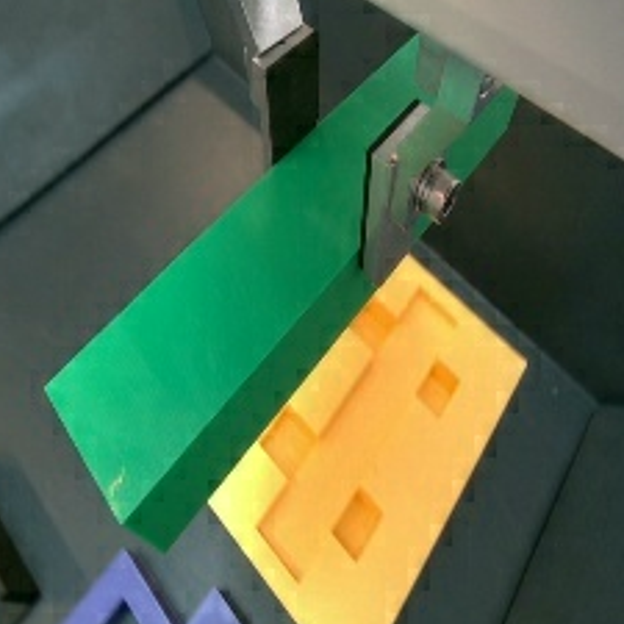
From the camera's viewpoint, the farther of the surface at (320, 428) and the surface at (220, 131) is the surface at (220, 131).
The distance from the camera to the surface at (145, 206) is 46.9 cm.
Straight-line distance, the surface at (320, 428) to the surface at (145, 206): 27.9 cm.
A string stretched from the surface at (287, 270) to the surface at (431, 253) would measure 35.7 cm.
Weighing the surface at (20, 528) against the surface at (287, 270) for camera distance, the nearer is the surface at (287, 270).
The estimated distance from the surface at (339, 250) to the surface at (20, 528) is 35.7 cm.
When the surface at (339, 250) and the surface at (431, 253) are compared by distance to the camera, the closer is the surface at (339, 250).
